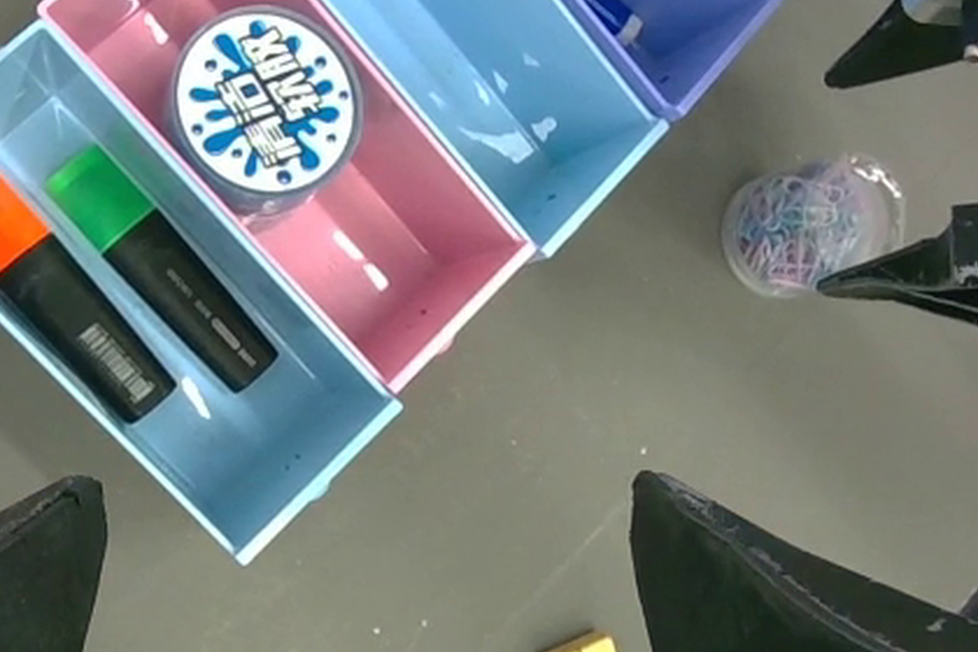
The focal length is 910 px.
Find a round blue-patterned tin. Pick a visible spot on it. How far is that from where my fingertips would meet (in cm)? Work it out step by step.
Where the fingertips would meet: at (362, 498), depth: about 14.9 cm
Round blue-patterned tin: at (268, 117), depth: about 29.6 cm
Forward = object depth - fingertip depth = 29.6 - 14.9 = 14.7 cm
Right of the fingertips: about -2.9 cm
Down from the fingertips: about -10.5 cm
Distance = sqrt(forward^2 + right^2 + down^2) = sqrt(14.7^2 + (-2.9)^2 + (-10.5)^2) = 18.3 cm
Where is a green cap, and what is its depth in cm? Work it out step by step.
Position in the image: (89, 187)
Edges: (69, 164), (126, 229)
Apparent size = sqrt((126 - 69)^2 + (229 - 164)^2) = 86 px
Actual size: about 3.1 cm
Distance = focal length * actual size / apparent size = 910 * 3.1 / 86 = 32.8 cm
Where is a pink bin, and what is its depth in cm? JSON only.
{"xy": [399, 250], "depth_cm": 38.0}
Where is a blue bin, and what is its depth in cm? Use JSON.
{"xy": [254, 455], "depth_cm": 36.2}
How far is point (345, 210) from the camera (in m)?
0.37
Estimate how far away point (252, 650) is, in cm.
36.6
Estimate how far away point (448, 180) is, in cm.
32.4
